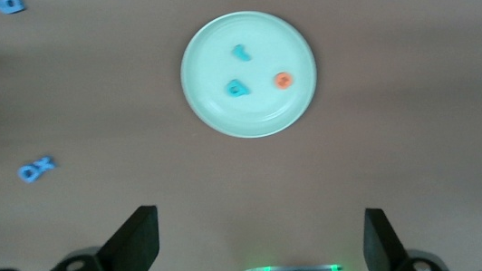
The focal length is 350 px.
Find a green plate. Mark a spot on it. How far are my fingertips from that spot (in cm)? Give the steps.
Where the fingertips would meet: at (264, 216), depth ≈ 16.4 cm
Green plate: at (247, 66), depth ≈ 54.1 cm
Forward = object depth − fingertip depth = 54.1 − 16.4 = 37.7 cm
Right of the fingertips ≈ -5.1 cm
Down from the fingertips ≈ -9.3 cm
Distance = √(forward² + right² + down²) = √(37.7² + (-5.1)² + (-9.3)²) = 39.2 cm
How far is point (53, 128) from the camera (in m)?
0.580
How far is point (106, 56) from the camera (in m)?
0.539
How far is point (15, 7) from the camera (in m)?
0.504
